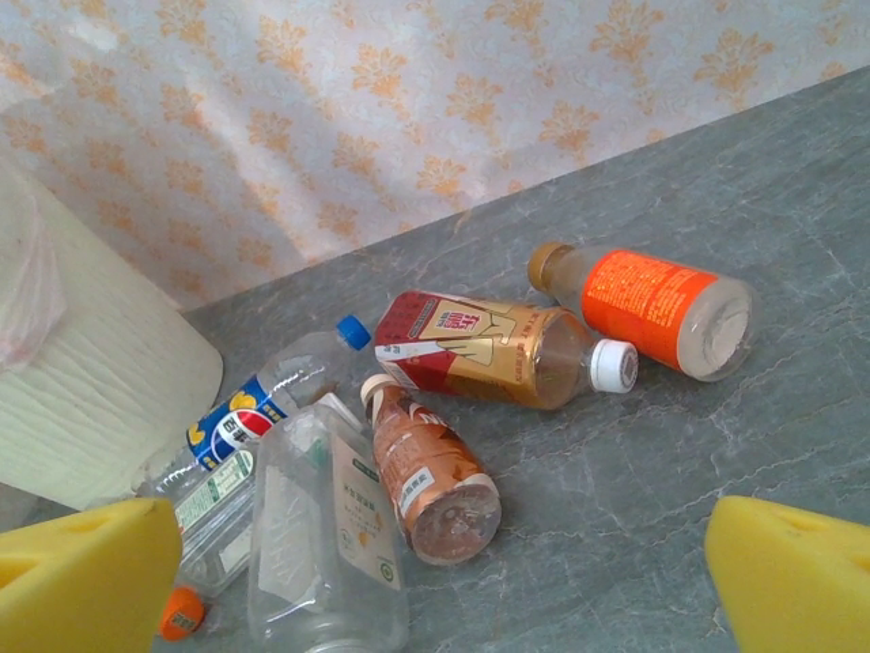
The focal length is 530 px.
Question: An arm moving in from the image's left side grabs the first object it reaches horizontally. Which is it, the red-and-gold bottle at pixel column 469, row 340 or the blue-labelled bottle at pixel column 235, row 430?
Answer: the blue-labelled bottle

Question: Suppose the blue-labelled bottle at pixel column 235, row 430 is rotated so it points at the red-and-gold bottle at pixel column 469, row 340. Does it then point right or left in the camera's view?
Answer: right

